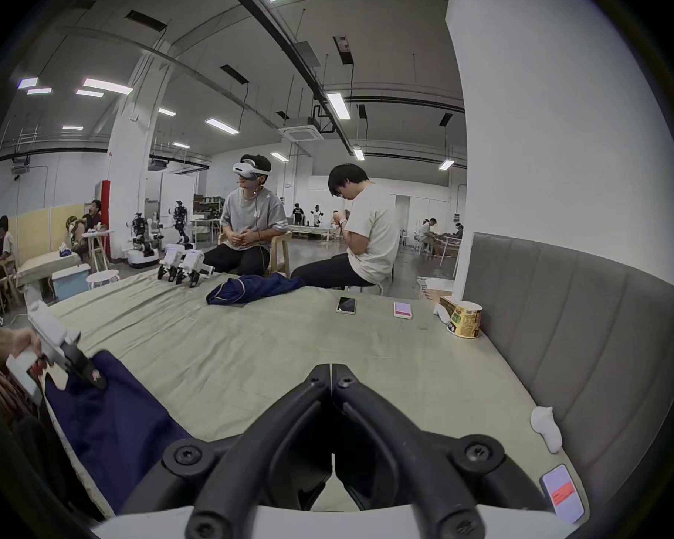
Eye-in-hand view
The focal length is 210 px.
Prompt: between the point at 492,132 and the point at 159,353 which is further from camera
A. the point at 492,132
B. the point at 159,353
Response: A

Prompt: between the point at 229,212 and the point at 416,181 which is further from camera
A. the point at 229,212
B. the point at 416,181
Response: B

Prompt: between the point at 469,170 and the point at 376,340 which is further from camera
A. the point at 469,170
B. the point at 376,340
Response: A

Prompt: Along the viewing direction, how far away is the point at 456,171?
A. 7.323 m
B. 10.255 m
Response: A

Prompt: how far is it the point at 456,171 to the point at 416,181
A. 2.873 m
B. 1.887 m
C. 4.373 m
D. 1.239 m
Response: B

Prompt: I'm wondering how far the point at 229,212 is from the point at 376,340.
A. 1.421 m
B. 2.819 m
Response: A

